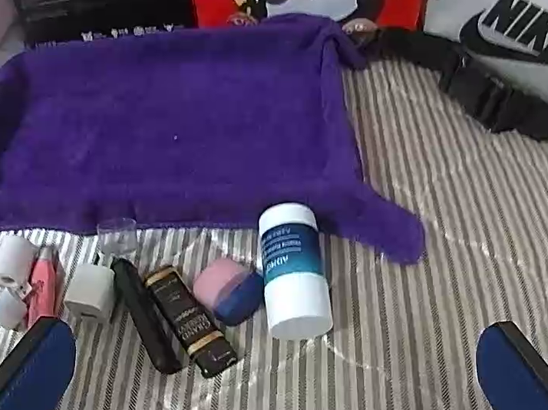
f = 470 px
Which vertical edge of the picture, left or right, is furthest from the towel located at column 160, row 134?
right

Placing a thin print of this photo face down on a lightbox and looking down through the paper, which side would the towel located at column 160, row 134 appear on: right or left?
right

